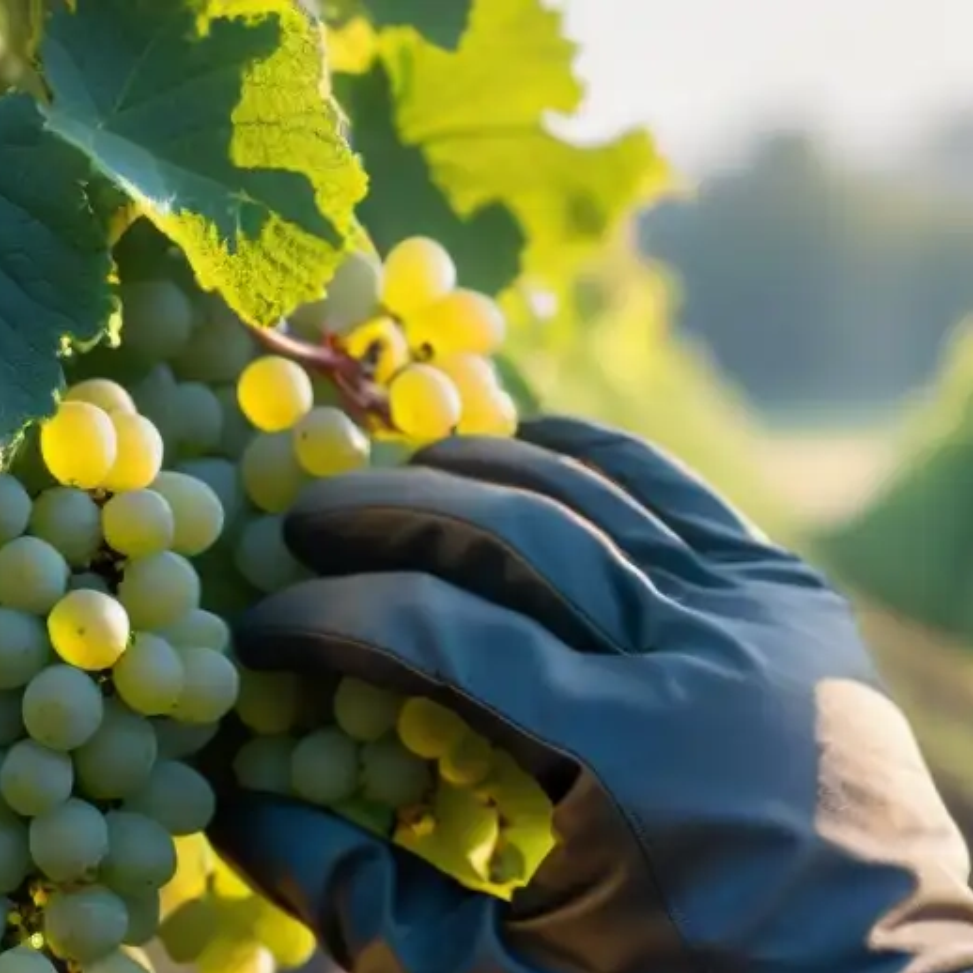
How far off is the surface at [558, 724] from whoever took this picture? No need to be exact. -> 74 cm
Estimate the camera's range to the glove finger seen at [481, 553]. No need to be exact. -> 75 cm
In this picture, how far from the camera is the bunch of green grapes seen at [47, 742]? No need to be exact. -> 67 cm
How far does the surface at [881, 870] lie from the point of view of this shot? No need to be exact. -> 76 cm
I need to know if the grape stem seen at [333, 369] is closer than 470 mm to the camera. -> nope
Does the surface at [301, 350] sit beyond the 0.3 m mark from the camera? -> yep
